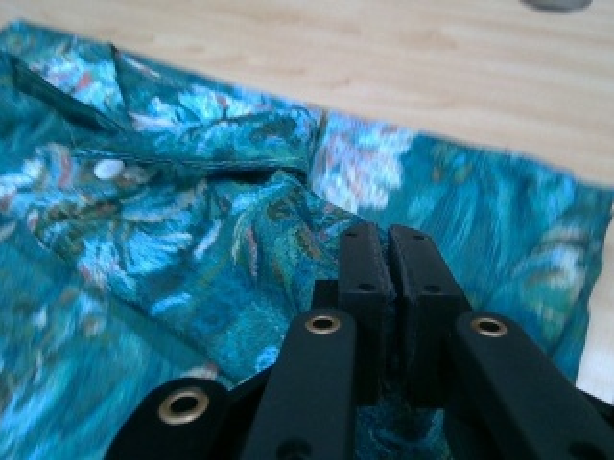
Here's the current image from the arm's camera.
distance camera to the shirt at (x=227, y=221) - 6.5 in
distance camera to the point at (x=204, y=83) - 9.4 in
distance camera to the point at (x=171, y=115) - 8.7 in
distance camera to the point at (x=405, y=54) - 10.4 in
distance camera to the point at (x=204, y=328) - 5.2 in
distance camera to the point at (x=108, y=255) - 6.6 in
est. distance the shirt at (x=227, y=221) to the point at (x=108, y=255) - 1.9 in
